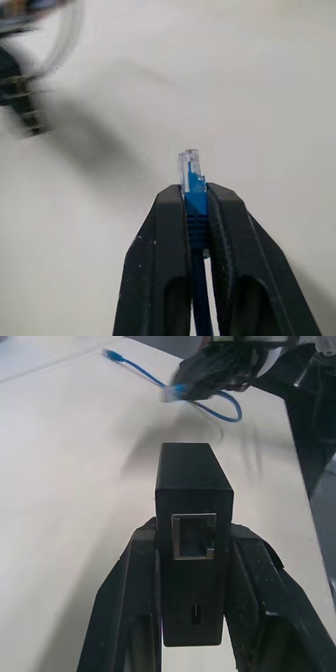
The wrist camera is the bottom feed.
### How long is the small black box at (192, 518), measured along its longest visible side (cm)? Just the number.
7.2

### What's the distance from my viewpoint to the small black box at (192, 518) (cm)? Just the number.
7.2

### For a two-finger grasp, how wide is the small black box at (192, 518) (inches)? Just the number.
0.7

